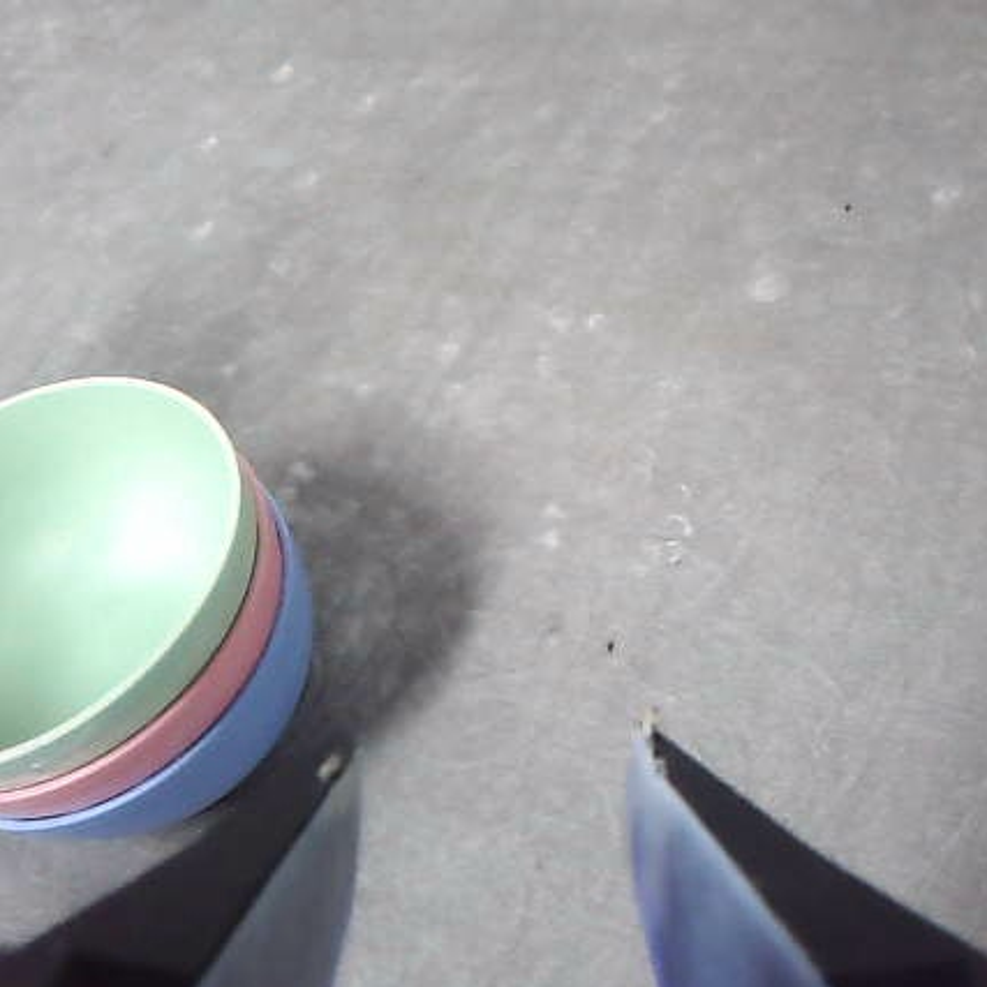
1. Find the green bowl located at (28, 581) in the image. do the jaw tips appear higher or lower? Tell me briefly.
In the image, the jaw tips appear lower than the green bowl located at (28, 581).
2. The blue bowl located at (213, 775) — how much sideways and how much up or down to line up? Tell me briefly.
It needs 91 mm left and 118 mm down.
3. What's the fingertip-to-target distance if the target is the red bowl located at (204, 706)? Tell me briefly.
Roughly 205 mm.
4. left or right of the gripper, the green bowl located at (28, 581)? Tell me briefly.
Looks like left.
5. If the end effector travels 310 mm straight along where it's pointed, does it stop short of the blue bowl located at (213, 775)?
No
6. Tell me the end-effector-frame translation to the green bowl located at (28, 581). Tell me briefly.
Shift 179 mm left, 83 mm down and 254 mm forward.
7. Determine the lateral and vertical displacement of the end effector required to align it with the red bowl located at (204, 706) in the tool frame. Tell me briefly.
Move the gripper 89 mm left and 86 mm down.
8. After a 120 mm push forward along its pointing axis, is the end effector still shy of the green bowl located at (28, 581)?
Yes
